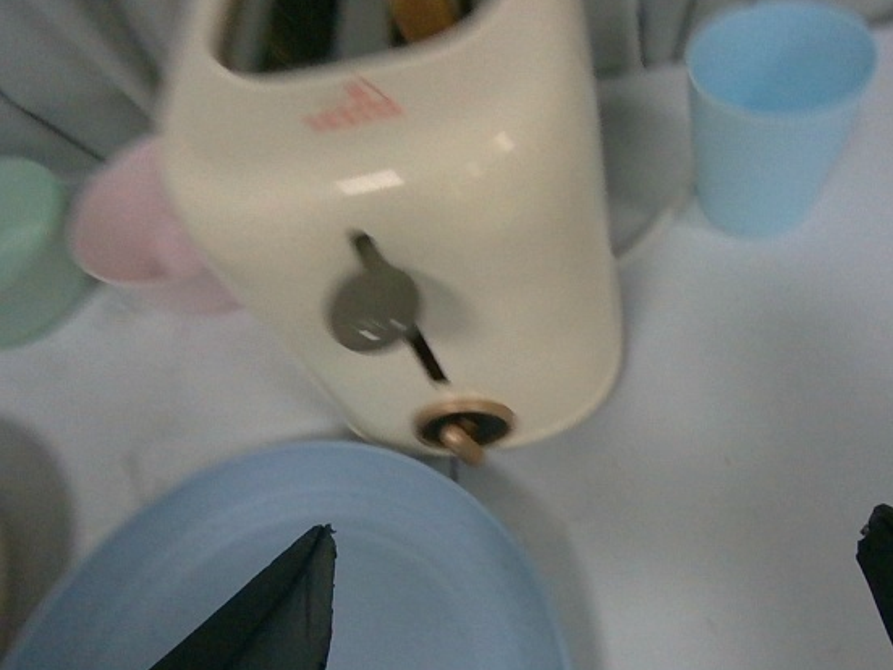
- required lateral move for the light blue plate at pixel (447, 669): left
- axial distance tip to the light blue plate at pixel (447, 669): 9 cm
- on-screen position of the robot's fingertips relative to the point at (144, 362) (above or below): below
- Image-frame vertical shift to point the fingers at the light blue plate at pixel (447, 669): down
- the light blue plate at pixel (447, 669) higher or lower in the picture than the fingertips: lower
